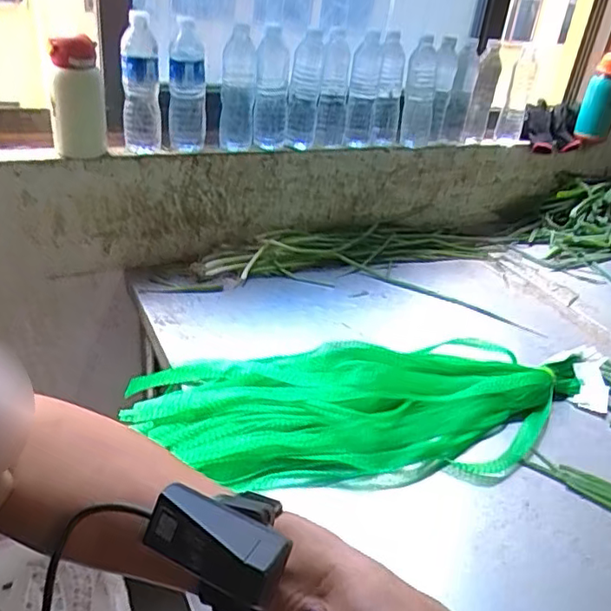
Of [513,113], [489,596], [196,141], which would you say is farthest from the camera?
[513,113]

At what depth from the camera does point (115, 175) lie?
1.07 metres

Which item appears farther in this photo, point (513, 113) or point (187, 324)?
point (513, 113)

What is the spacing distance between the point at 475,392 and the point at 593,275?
0.68 m

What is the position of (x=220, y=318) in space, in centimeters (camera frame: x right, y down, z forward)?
(-15.3, 2.4, 104.9)

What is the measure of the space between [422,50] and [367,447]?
96.1 centimetres

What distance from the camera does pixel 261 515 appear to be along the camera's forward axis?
0.967ft

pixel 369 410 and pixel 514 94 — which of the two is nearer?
pixel 369 410

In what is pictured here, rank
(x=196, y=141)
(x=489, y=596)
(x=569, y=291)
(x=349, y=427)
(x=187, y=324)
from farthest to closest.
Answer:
1. (x=569, y=291)
2. (x=196, y=141)
3. (x=187, y=324)
4. (x=349, y=427)
5. (x=489, y=596)

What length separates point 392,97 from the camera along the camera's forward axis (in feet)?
4.64

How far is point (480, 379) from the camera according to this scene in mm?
877

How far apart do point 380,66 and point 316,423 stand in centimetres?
91.6

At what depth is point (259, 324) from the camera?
3.435 feet

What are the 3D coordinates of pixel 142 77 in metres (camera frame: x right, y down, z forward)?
(-0.291, -0.408, 1.049)

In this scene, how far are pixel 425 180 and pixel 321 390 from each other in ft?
2.60

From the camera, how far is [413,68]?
4.473 feet

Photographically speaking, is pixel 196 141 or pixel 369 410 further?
pixel 196 141

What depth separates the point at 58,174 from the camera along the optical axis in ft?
3.38

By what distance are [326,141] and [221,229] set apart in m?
0.32

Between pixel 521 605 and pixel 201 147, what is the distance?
3.038 ft

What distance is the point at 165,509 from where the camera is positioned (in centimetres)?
28.8

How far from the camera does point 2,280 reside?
1.05 meters

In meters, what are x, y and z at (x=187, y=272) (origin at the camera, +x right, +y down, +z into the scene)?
(-0.232, -0.064, 1.149)
